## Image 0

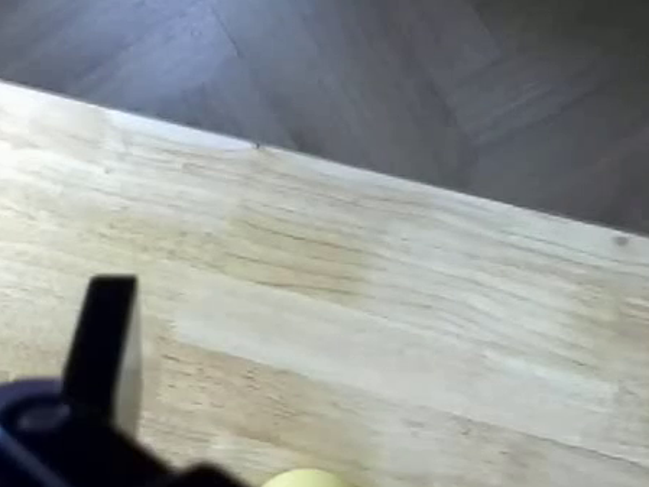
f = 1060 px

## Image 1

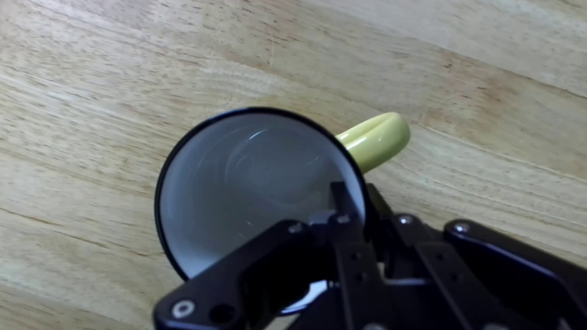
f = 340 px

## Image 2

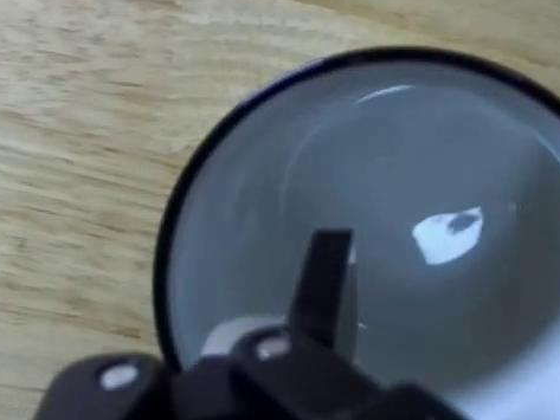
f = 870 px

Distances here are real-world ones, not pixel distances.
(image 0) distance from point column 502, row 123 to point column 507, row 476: 29 inches
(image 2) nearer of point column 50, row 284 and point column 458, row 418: Point column 458, row 418
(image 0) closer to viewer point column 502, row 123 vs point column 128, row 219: Point column 128, row 219
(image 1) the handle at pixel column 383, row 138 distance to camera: 7 inches
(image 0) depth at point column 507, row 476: 27 inches
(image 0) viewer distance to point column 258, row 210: 27 inches
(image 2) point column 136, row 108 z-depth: 10 inches
